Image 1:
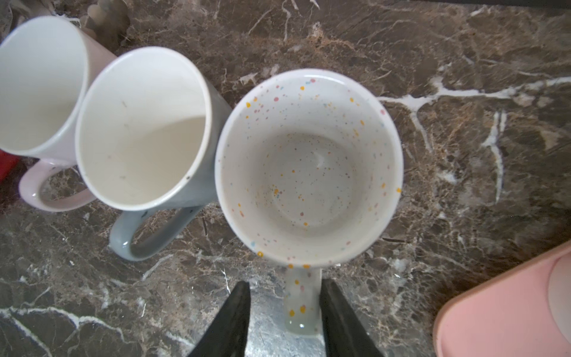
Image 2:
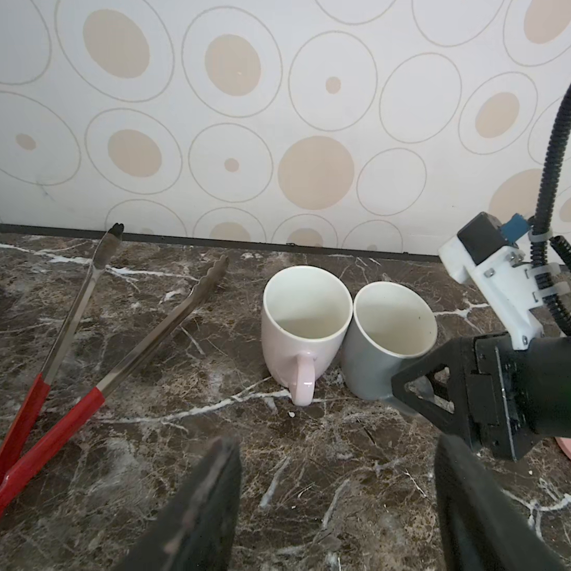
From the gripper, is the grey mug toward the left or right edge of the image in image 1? left
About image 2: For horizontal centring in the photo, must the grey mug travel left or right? left
